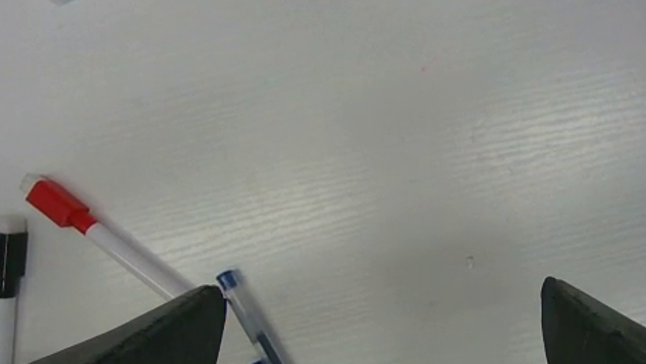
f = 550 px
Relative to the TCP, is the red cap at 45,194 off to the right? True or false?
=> false
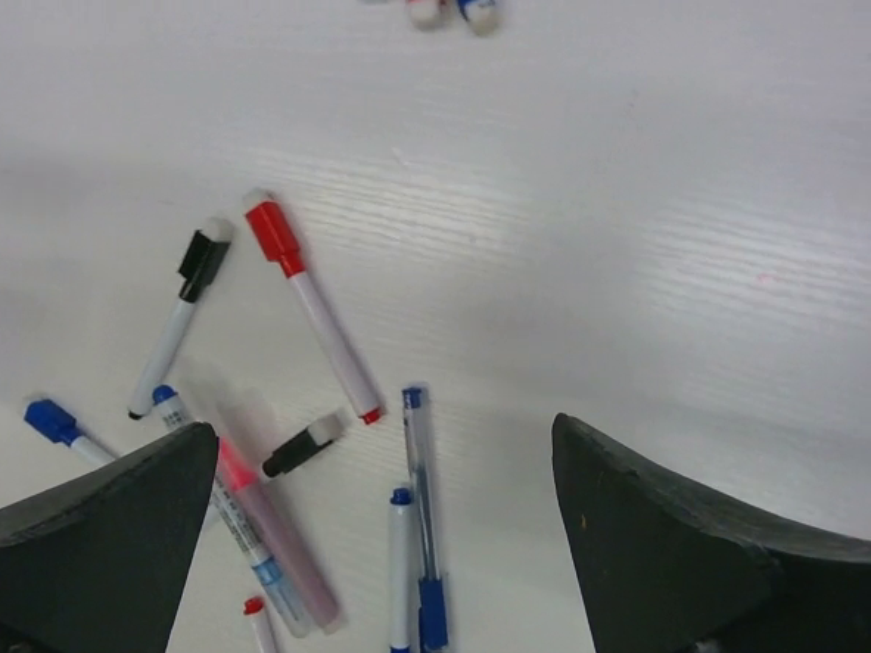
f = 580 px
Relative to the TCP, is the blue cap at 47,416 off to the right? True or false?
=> false
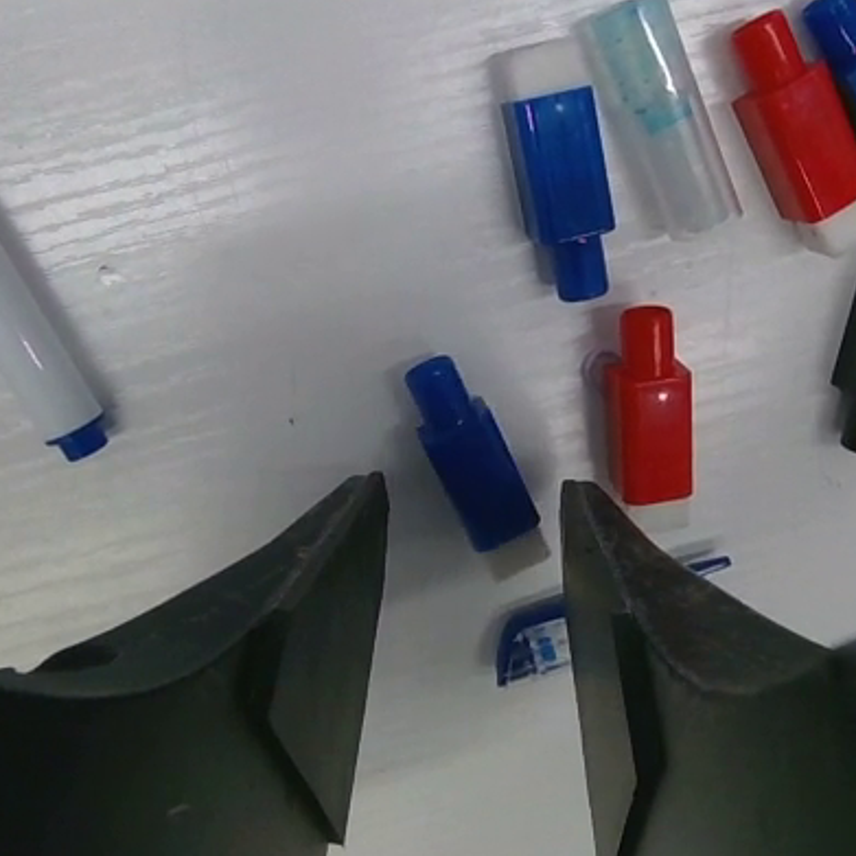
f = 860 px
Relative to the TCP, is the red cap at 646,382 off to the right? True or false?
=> true
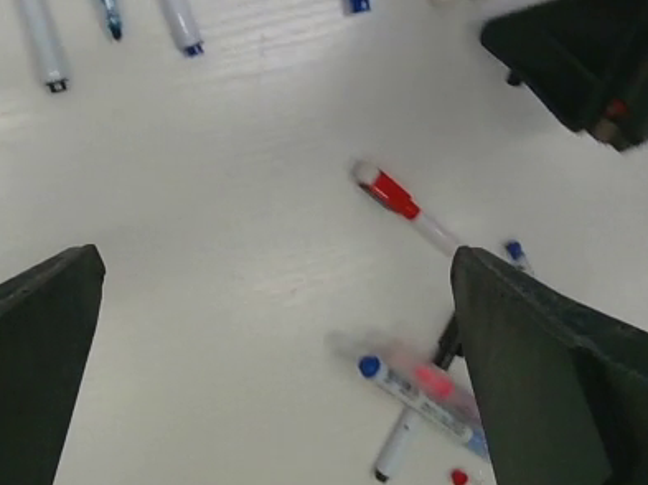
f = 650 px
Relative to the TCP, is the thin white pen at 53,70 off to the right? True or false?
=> false
